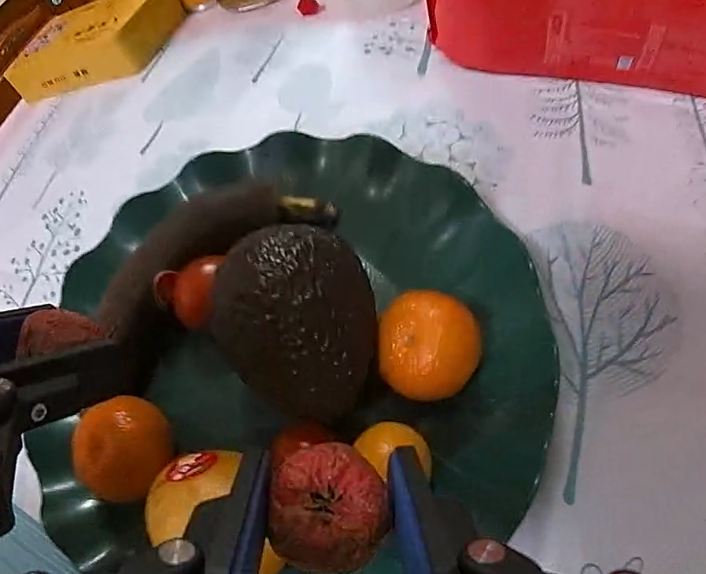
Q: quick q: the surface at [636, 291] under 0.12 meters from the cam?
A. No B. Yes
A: A
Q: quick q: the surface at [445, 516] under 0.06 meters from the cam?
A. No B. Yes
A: A
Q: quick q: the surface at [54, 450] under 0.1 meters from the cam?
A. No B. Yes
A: A
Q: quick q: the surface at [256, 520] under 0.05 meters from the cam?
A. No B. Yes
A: A
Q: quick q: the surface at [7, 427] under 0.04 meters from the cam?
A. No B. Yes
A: A
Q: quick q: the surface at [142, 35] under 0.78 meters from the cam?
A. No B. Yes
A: B
